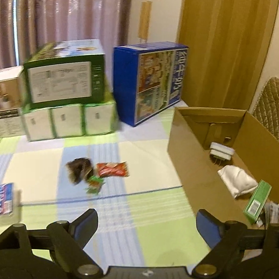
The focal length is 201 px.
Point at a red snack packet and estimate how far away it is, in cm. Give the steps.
Pixel: (112, 169)
Edge pixels: (96, 170), (127, 169)
Apparent size = √((127 − 96)² + (170 − 169)²) = 31 px
True size ≈ 7.0 cm
Depth = focal length × true size ÷ apparent size = 201 × 7.0 ÷ 31 = 45.4 cm
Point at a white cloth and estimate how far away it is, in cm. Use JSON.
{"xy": [236, 181], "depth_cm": 40.0}
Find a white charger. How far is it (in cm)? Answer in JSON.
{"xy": [222, 152], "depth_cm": 46.9}
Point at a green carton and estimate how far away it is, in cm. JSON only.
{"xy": [257, 199], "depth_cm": 35.1}
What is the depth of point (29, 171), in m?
0.419
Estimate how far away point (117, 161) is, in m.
0.477
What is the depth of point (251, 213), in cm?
32.5
